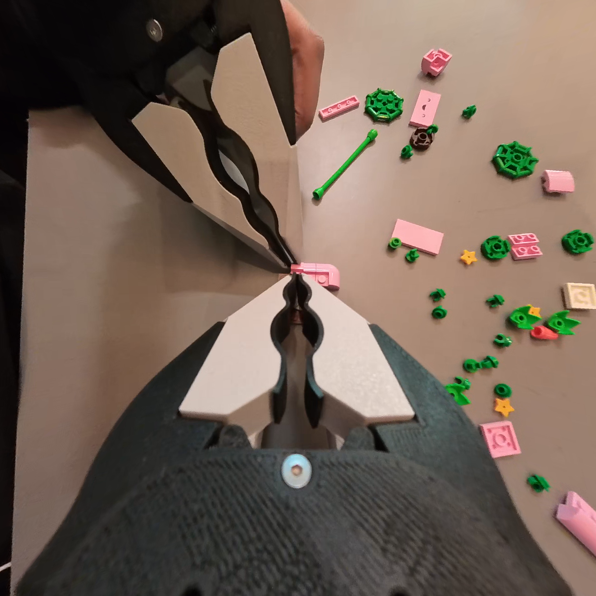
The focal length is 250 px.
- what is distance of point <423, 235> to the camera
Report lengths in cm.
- The camera is 16.9 centimeters from point <423, 235>.
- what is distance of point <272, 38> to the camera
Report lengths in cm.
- The camera is 9.7 centimeters from point <272, 38>.
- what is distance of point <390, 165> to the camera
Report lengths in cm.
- The camera is 18.4 centimeters from point <390, 165>.
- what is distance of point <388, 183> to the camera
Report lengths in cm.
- The camera is 18.1 centimeters from point <388, 183>.
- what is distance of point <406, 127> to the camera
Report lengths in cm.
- The camera is 19.1 centimeters from point <406, 127>.
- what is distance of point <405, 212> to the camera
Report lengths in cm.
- The camera is 17.6 centimeters from point <405, 212>.
